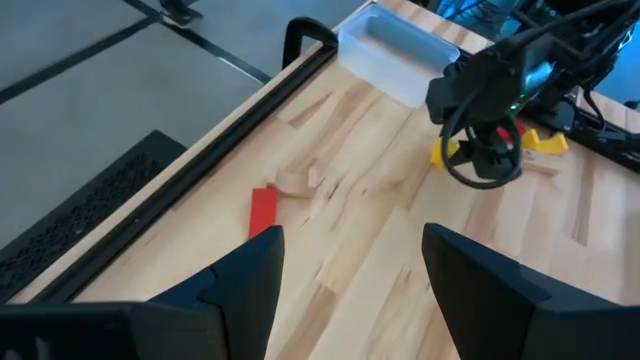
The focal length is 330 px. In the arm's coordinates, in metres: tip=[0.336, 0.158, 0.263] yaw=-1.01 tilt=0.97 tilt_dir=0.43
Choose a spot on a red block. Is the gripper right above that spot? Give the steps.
Red block: at (263, 195)
Going straight down, the gripper lands at: (287, 353)
Offset right in the image: about -0.042 m
Offset up in the image: about 0.167 m
Image right, in the arm's axes = (cos(yaw), sin(yaw)) = (cos(-1.01), sin(-1.01)) = (0.532, -0.847)
Image up, in the arm's axes = (-sin(yaw), cos(yaw)) = (0.847, 0.532)
Move = offset right * image right + offset up * image up = -0.042 * (0.532, -0.847) + 0.167 * (0.847, 0.532) = (0.119, 0.124) m
Goal = tip + move = (0.336, 0.158) + (0.119, 0.124) = (0.455, 0.282) m
Distance to move = sqrt(0.119^2 + 0.124^2) = 0.172 m
Lined up (within 0.02 m)? 0.172 >= 0.02, so no
